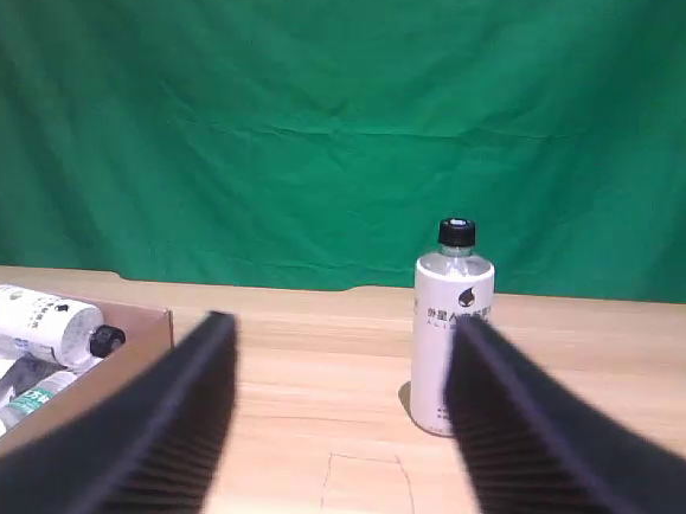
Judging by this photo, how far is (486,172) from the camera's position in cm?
103.2

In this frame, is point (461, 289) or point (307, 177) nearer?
point (461, 289)

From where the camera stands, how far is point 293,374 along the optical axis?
0.619 m

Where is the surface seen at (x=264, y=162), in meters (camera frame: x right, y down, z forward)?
(-0.146, -0.177, 1.085)

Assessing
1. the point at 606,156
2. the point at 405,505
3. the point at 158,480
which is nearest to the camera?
the point at 158,480

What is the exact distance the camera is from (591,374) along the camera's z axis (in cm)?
62.2

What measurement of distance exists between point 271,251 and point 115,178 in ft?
1.097

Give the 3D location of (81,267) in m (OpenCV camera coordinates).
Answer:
(-0.534, 0.020, 1.203)

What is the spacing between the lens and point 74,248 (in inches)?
46.97

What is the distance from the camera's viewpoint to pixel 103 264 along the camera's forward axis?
46.72 inches

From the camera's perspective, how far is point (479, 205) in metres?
1.055

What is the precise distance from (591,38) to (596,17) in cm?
3.3

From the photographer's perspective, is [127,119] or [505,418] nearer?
[505,418]

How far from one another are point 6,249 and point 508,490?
1336mm

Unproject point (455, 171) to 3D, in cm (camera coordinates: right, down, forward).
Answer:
(20.2, -15.5, 103.9)

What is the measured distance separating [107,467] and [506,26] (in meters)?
1.012

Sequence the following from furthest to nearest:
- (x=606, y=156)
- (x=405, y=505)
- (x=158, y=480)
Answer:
(x=606, y=156) → (x=405, y=505) → (x=158, y=480)

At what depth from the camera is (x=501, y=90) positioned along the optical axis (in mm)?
978

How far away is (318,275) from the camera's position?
3.776ft

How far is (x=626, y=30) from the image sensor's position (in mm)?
919

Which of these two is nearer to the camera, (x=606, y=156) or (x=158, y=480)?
(x=158, y=480)

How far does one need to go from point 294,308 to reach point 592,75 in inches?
24.76

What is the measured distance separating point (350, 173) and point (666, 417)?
662mm
